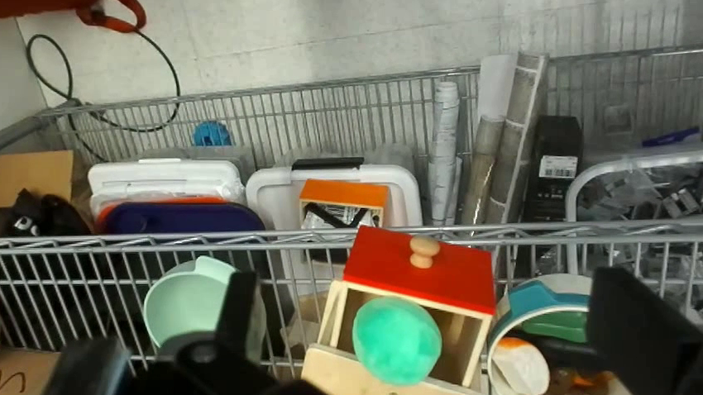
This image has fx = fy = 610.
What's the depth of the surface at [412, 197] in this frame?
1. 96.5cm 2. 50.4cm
1

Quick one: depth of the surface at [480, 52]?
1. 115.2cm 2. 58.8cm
1

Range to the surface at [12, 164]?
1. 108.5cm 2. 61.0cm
1

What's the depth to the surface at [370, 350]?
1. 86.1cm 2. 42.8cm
2

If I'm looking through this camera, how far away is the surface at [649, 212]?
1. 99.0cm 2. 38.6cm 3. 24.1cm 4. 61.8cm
1

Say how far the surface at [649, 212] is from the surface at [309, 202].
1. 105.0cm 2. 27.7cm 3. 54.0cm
3

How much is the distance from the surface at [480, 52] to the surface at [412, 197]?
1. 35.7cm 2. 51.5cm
1

